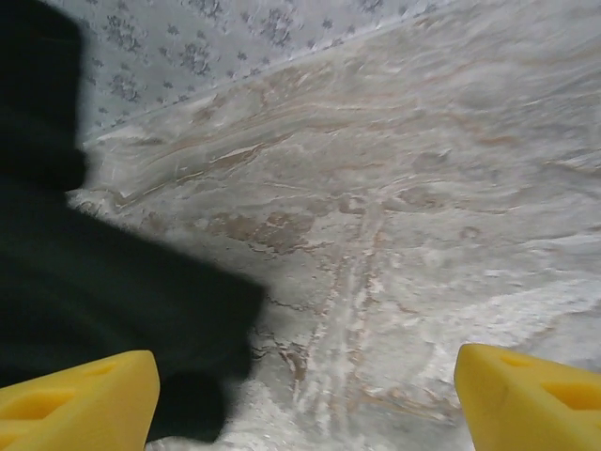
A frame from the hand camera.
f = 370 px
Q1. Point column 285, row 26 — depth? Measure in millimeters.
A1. About 440 mm

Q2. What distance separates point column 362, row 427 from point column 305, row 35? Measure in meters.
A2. About 0.427 m

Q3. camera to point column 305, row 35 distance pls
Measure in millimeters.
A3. About 451 mm

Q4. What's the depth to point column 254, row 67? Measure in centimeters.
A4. About 47.6 cm

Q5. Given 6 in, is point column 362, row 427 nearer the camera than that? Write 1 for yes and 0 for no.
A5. 0

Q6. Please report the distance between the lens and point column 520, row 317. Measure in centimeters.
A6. About 26.0 cm

